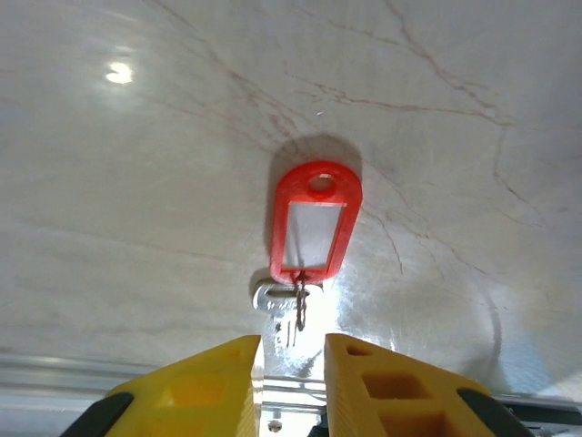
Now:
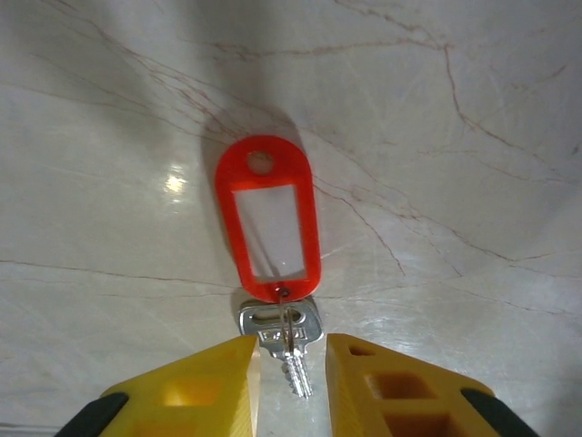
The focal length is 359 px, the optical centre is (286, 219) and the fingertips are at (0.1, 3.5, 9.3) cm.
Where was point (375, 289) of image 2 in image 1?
[374, 281]
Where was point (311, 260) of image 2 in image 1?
[335, 259]
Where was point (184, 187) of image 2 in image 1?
[244, 189]
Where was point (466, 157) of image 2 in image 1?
[484, 202]
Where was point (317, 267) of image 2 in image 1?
[339, 264]
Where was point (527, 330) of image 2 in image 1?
[475, 317]
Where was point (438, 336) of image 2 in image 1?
[409, 315]
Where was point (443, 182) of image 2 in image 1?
[460, 216]
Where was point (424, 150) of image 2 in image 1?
[455, 193]
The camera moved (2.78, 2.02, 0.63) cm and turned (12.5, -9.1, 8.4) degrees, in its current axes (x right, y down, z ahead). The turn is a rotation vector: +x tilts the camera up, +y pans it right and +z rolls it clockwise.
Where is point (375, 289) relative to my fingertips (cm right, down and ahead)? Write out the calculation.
In image 1: (374, 281)
Lens distortion: small
Corrected for the turn = (374, 281) rotated by (-12.5, 9.1, -8.4) degrees = (461, 352)
Parallax in x = 461 - 375 = 86 px
Pixels from centre = 461 - 286 = 175 px
Depth = (focal length * move right - pixels from centre * move ahead) / parallax = (359 * 2.78 - 175 * 0.63) / 86 = (998.02 - 110.25) / 86 = 887.77 / 86 = 10.3 cm
Right of the camera = (x - centre x) * depth / focal length = (375 - 286) * 10.3 / 359 = 2.6 cm
Down from the camera = (y - centre y) * depth / focal length = (289 - 219) * 10.3 / 359 = 2.0 cm
From the fingertips = (right, down, depth) - fingertips = (2.6, 2.0, 10.3) - (0.1, 3.5, 9.3) = (2.5, -1.5, 1.0) cm
Between the fingers? no
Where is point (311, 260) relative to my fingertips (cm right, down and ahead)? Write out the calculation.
In image 1: (335, 259)
Lens distortion: small
Corrected for the turn = (335, 259) rotated by (-12.5, 9.1, -8.4) degrees = (411, 332)
Parallax in x = 411 - 311 = 100 px
Pixels from centre = 411 - 286 = 125 px
Depth = (focal length * move right - pixels from centre * move ahead) / parallax = (359 * 2.78 - 125 * 0.63) / 100 = (998.02 - 78.75) / 100 = 919.27 / 100 = 9.2 cm
Right of the camera = (x - centre x) * depth / focal length = (311 - 286) * 9.2 / 359 = 0.6 cm
Down from the camera = (y - centre y) * depth / focal length = (260 - 219) * 9.2 / 359 = 1.1 cm
From the fingertips = (right, down, depth) - fingertips = (0.6, 1.1, 9.2) - (0.1, 3.5, 9.3) = (0.5, -2.4, -0.1) cm
Between the fingers? no
